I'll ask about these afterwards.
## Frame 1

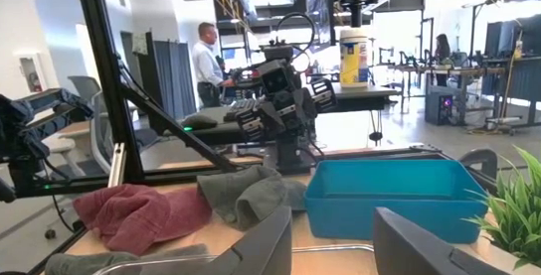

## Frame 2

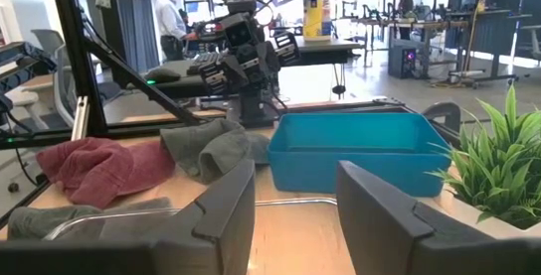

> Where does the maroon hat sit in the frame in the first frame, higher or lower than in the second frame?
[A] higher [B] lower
[B] lower
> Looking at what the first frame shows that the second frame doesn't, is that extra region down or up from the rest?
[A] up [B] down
[A] up
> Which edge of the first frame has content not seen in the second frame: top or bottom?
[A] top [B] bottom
[A] top
